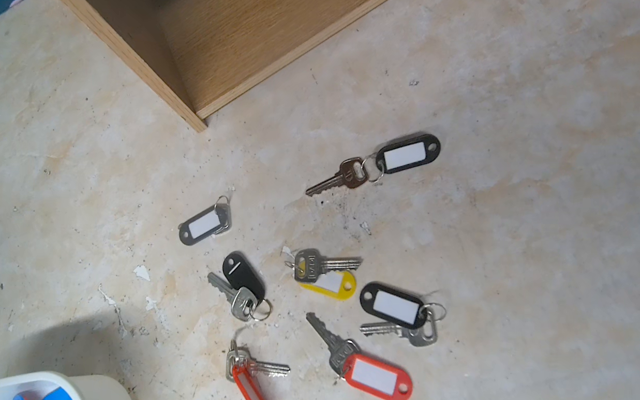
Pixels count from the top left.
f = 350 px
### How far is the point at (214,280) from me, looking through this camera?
About 11.4 inches.

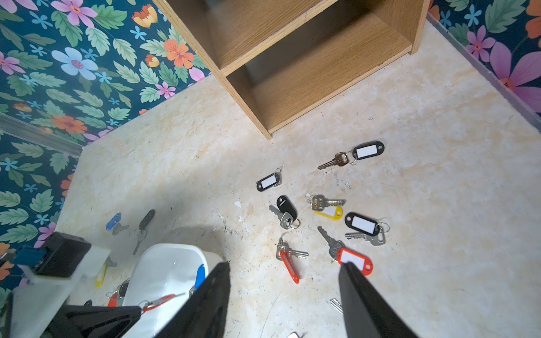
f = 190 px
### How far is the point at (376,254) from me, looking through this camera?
About 10.2 inches.

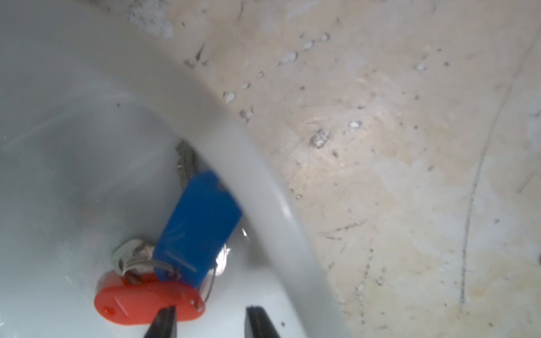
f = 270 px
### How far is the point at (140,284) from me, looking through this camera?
About 4.2 inches.

